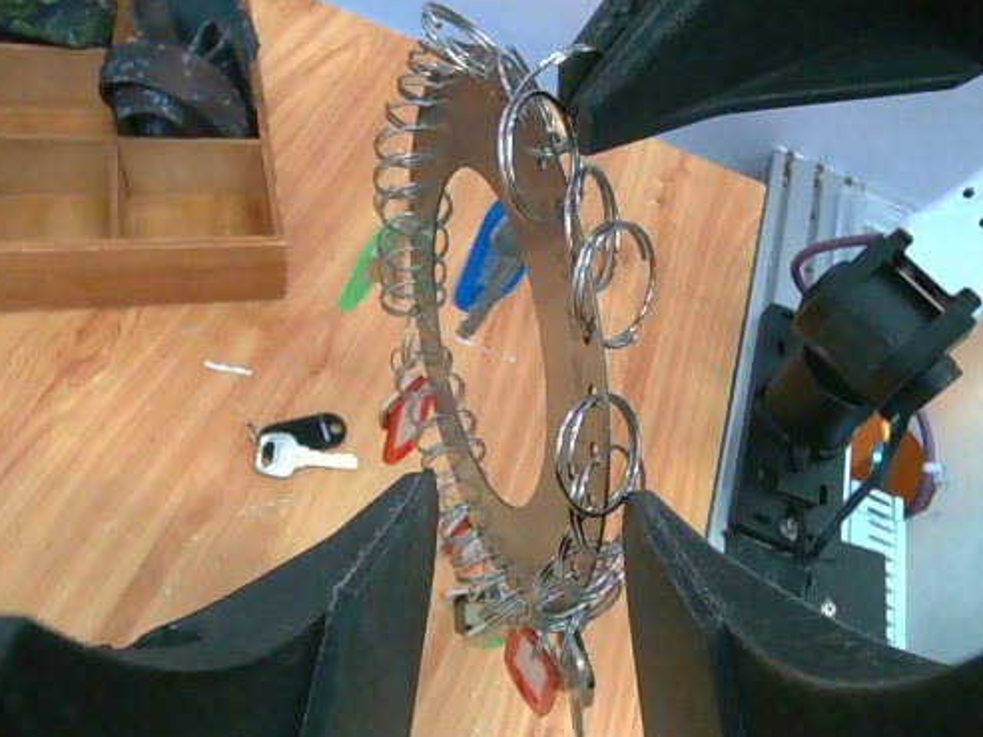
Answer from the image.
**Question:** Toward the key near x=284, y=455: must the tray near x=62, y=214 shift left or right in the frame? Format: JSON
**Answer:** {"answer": "right"}

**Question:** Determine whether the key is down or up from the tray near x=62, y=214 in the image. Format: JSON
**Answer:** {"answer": "down"}

